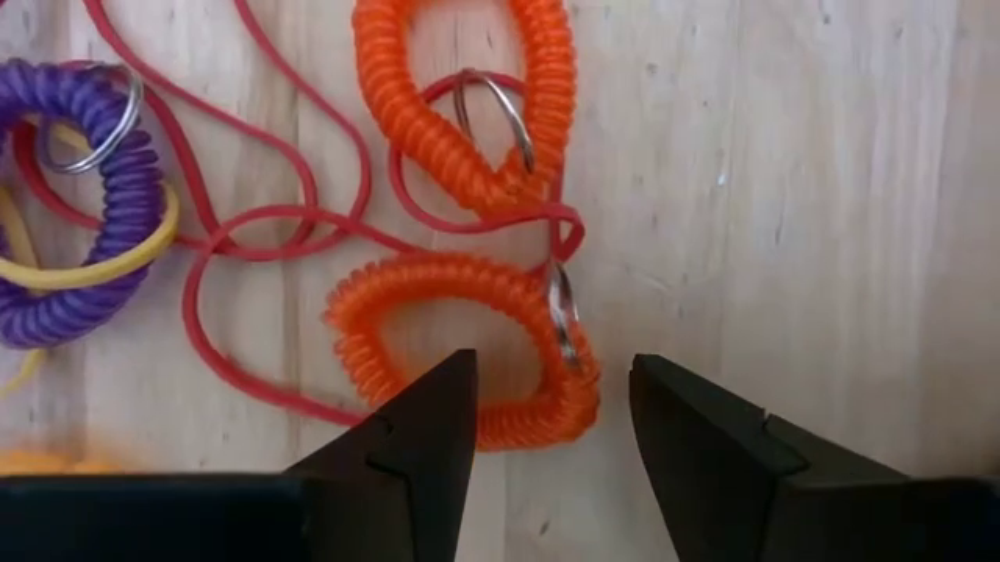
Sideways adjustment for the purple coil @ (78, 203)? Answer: 93 millimetres left
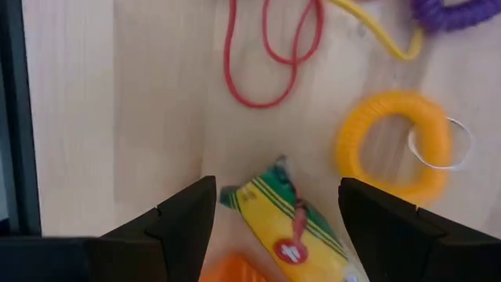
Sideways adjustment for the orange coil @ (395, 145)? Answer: 52 millimetres right
